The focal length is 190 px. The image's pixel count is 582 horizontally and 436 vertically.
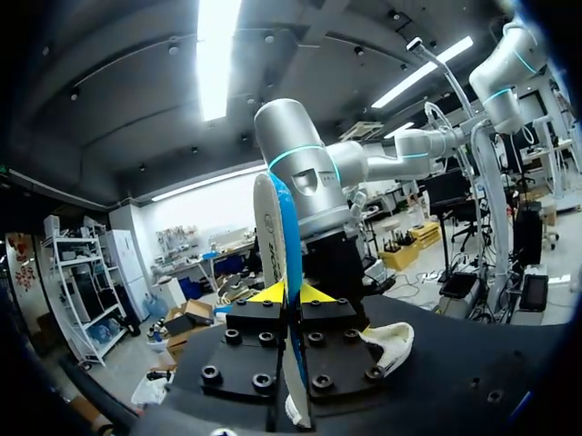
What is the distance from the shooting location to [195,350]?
18.57 inches

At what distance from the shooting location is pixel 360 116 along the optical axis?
15.595 feet

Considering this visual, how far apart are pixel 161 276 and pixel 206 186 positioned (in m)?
2.557

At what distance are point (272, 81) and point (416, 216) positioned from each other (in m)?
4.316

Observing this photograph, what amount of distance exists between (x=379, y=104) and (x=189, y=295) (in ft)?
17.906

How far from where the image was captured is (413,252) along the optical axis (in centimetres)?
210.6

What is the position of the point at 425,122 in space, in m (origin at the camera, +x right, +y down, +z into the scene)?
(3.801, -2.625, 4.114)

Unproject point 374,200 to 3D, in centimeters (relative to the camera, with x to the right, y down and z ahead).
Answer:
(256.8, -41.0, 570.9)

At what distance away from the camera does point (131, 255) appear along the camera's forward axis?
2.967 metres

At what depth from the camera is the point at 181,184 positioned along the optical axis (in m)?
4.082

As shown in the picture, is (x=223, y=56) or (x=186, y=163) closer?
(x=223, y=56)

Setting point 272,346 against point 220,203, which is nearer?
point 272,346

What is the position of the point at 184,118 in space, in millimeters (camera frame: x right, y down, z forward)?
(-1966, -1714, 2767)

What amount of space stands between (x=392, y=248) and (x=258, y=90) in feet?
10.685

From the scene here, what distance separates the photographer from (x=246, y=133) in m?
4.220

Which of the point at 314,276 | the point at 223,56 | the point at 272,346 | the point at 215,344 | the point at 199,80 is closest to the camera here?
the point at 272,346

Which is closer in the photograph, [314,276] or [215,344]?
[314,276]

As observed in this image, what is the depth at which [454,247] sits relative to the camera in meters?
1.810

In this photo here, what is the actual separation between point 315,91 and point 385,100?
56.82 inches

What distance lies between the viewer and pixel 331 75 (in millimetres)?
2967

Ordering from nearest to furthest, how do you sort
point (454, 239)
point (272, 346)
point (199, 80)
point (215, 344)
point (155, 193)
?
point (272, 346) < point (215, 344) < point (199, 80) < point (454, 239) < point (155, 193)

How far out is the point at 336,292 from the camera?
0.240 meters

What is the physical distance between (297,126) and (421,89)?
5.102 metres
